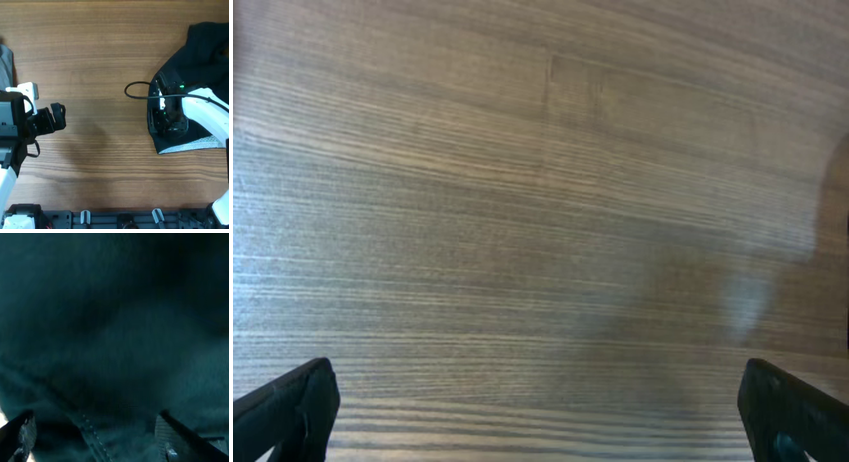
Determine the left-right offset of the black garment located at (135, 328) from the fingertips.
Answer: Should be 1.8 cm right.
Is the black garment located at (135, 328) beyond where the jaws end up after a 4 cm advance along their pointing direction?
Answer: Nope
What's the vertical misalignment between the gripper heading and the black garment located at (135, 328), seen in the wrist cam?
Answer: Go 4.0 cm up.
